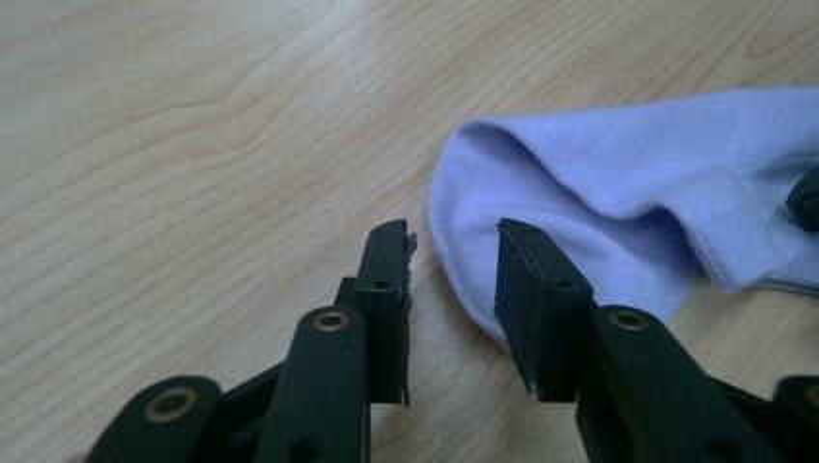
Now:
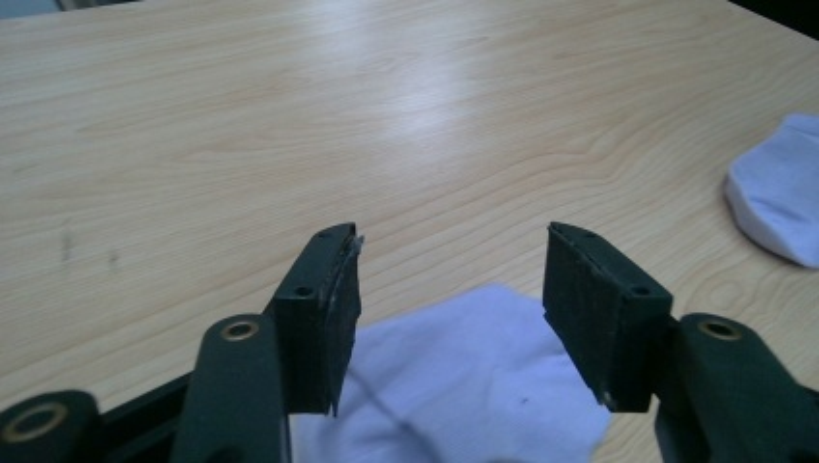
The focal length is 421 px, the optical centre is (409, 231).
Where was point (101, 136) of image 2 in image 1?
out of view
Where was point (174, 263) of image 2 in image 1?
out of view
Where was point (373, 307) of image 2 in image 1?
out of view
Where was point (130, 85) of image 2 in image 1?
out of view
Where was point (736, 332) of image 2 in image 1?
on the gripper
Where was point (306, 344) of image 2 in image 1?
on the gripper
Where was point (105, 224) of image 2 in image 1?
out of view
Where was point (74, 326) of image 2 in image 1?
out of view
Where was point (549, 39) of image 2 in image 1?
out of view
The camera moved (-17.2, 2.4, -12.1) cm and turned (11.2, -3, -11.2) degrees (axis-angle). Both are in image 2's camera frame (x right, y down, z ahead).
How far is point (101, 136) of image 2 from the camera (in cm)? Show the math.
In image 1: out of view, so can't triangulate
Estimated depth ≈ 26.7 cm
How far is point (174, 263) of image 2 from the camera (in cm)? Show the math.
In image 1: out of view, so can't triangulate
Estimated depth ≈ 21.2 cm
